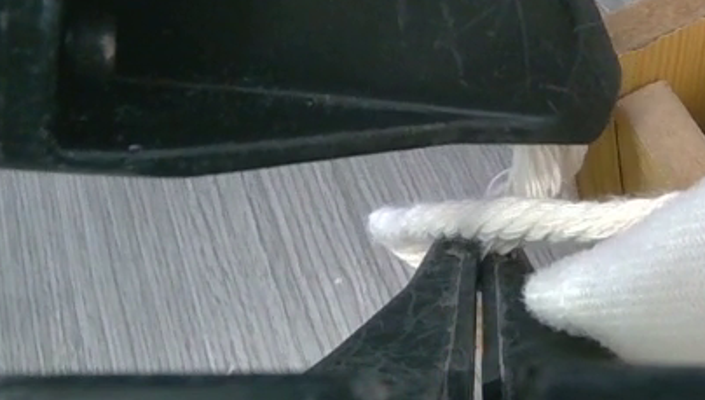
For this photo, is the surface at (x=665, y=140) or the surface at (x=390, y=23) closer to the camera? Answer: surface at (x=390, y=23)
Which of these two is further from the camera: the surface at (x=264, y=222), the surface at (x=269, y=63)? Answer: surface at (x=264, y=222)
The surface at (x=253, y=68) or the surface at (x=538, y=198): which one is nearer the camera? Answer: surface at (x=253, y=68)
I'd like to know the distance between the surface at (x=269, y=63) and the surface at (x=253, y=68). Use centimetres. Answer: 0.2
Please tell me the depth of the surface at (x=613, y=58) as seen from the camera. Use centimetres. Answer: 10.5
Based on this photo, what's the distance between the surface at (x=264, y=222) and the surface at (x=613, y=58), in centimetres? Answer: 17.0
